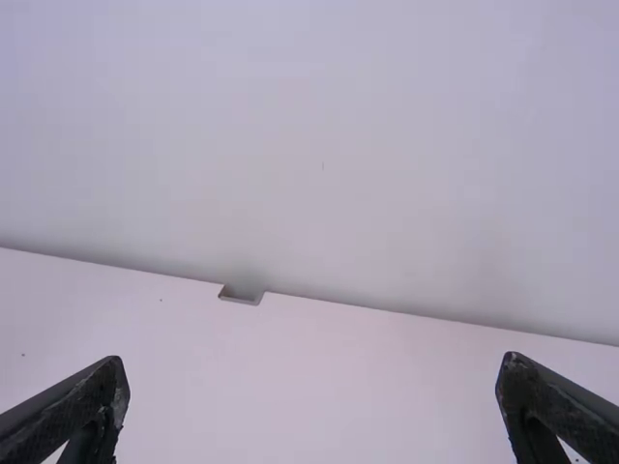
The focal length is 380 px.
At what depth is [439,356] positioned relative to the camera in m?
0.471

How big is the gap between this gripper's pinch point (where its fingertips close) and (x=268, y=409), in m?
0.359

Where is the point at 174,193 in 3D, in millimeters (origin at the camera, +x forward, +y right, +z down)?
(540, -194, -61)

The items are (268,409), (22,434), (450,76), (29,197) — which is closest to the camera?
(22,434)

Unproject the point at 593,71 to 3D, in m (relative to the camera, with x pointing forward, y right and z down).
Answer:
(0.349, 0.262, -0.154)

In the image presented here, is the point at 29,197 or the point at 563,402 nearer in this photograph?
the point at 563,402

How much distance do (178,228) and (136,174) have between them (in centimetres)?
9.7

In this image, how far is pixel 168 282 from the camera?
0.586 m

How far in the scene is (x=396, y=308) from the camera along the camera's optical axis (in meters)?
0.559

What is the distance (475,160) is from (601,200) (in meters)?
0.141

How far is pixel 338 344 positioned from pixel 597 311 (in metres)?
0.336

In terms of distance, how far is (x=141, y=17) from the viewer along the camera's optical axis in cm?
41.7

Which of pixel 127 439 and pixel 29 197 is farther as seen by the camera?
pixel 29 197

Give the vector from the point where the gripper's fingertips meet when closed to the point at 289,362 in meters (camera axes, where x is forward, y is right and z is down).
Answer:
(0.370, -0.026, 0.120)

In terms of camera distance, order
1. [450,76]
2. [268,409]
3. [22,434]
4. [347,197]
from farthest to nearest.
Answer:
[347,197]
[268,409]
[450,76]
[22,434]

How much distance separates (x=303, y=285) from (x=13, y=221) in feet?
1.718

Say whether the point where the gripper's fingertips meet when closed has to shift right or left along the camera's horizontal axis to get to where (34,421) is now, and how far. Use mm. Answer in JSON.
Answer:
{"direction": "left", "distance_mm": 48}

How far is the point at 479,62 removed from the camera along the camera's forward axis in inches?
14.39

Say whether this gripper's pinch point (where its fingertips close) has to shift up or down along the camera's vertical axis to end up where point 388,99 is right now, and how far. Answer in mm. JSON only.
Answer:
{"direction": "up", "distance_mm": 181}

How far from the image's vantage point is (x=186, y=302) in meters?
0.553

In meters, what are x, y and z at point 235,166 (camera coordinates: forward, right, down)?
(0.492, -0.097, -0.091)

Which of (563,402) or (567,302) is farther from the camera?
(567,302)

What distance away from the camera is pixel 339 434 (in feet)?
1.289

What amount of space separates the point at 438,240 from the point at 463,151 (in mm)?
119

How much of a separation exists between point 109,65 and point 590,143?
0.545 meters

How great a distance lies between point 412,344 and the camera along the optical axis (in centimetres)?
48.7

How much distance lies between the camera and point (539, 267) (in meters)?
0.469
